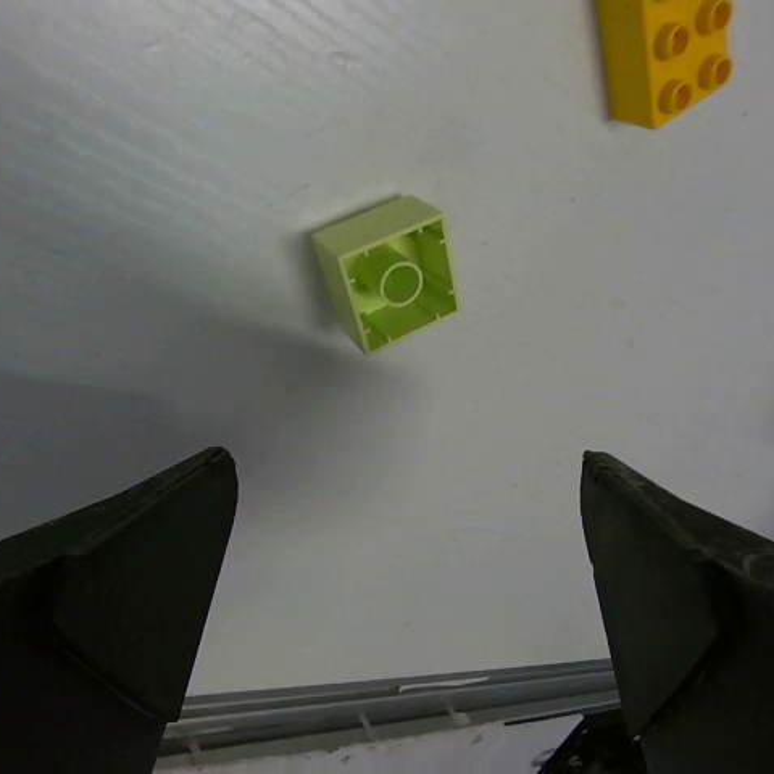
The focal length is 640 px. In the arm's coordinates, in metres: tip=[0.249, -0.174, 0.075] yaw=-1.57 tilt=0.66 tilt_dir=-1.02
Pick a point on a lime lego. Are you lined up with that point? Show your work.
Lime lego: at (387, 274)
Where the gripper would land if it went straight down: (301, 358)
Offset right in the picture ≈ 0.019 m
Offset up in the picture ≈ 0.030 m
Picture right, in the arm's axes = (cos(yaw), sin(yaw)) = (cos(-1.57), sin(-1.57)) = (0.001, -1.000)
Picture up, in the arm's axes = (-sin(yaw), cos(yaw)) = (1.000, 0.001)
Move = offset right × picture right + offset up × picture up = 0.019 × (0.001, -1.000) + 0.030 × (1.000, 0.001) = (0.030, -0.019) m
Target = tip + move = (0.249, -0.174) + (0.030, -0.019) = (0.279, -0.193) m
Length of the move = √(0.030² + (-0.019)²) = 0.036 m
Lined up (within 0.02 m)? 0.036 ≥ 0.02, so no
